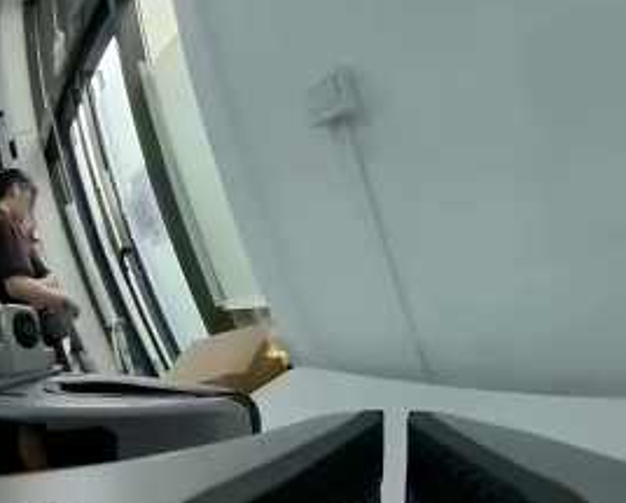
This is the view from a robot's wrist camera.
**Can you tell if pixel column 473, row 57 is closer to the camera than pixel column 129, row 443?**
No

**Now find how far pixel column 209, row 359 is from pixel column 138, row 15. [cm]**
181.2

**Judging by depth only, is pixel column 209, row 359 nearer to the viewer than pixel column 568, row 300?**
No

